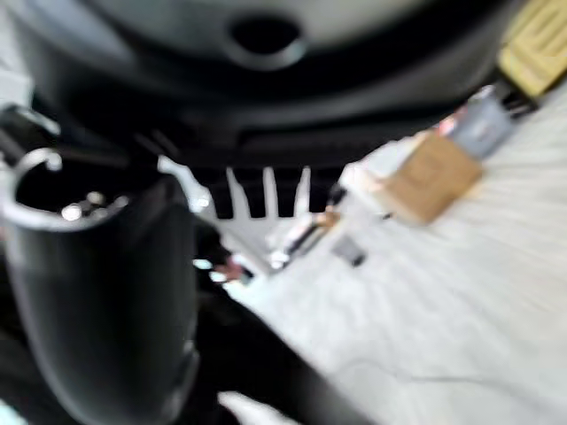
pixel <193, 299>/pixel <46, 229> closer to camera ... pixel <46, 229>
pixel <91, 270>/pixel <25, 118> closer to camera ... pixel <91, 270>
pixel <250, 149>/pixel <168, 225> closer to camera ... pixel <250, 149>
